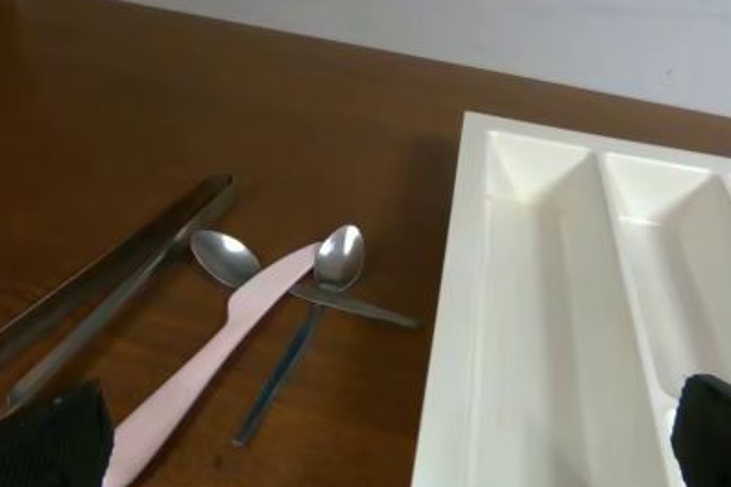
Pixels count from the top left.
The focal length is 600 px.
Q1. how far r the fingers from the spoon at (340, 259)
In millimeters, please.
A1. Looks like 244 millimeters.

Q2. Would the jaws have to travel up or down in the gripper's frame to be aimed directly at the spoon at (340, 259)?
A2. To aim directly at the spoon at (340, 259), the end effector must shift, in its own frame, down.

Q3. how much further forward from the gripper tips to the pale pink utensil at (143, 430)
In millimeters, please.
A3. 111 millimeters more.

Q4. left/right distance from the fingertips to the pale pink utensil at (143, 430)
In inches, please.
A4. 4 inches left to line up with the pale pink utensil at (143, 430).

